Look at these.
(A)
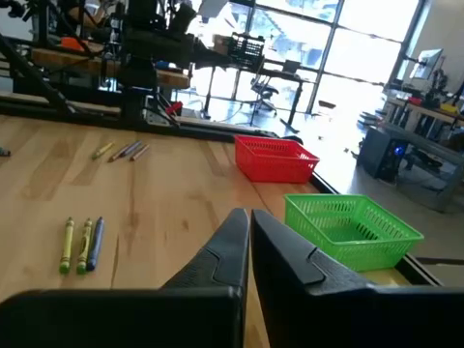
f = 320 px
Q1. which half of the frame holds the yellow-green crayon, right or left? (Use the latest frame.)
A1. Left.

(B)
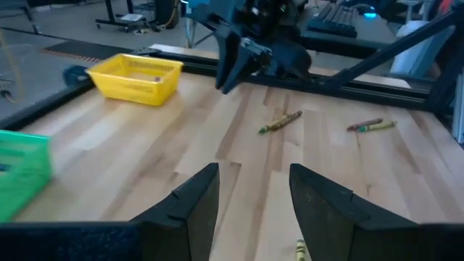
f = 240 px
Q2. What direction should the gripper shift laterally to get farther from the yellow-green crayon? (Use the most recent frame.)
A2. Left.

